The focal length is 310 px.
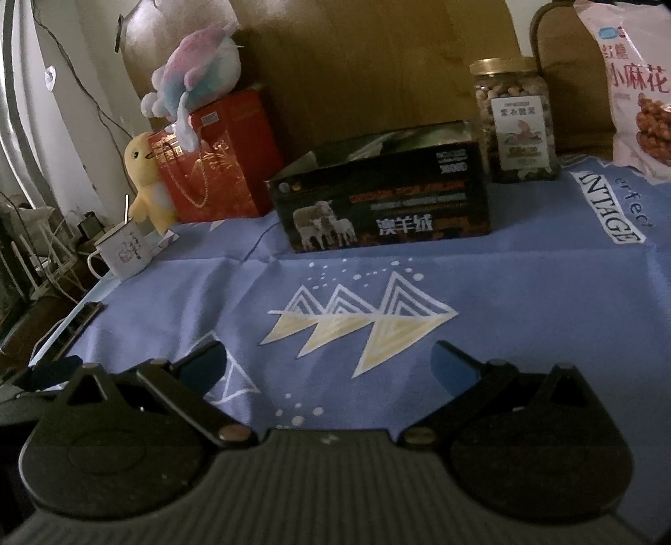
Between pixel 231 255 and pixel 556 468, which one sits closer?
pixel 556 468

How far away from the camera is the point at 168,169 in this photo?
0.507m

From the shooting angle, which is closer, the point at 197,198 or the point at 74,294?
the point at 197,198

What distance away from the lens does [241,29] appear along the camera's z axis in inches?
16.11

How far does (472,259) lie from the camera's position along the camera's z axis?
0.745 ft

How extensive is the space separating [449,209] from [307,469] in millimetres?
244

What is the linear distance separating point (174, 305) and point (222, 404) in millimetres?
178

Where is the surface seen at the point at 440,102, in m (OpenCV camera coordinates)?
(0.167, -0.243, 0.390)

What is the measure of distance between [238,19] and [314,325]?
1.711ft

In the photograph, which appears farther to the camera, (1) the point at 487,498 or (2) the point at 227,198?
(2) the point at 227,198

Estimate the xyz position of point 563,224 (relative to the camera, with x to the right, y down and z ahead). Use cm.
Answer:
(21.1, -3.9, 21.7)

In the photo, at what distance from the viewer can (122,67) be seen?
0.531 meters

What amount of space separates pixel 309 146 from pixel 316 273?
0.317 metres

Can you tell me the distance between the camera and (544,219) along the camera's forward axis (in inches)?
9.17

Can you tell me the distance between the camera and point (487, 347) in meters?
0.160

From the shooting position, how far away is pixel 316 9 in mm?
352

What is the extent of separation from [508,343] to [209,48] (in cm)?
51.3

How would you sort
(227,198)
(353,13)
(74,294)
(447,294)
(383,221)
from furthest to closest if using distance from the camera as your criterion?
(74,294), (227,198), (353,13), (383,221), (447,294)

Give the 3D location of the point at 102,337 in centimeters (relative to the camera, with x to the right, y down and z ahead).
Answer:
(-28.9, 8.9, 32.2)

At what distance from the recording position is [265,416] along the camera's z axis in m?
0.173

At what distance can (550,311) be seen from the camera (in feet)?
0.520

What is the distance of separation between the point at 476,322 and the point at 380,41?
0.405 m

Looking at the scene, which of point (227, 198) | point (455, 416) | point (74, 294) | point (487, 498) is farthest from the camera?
point (74, 294)
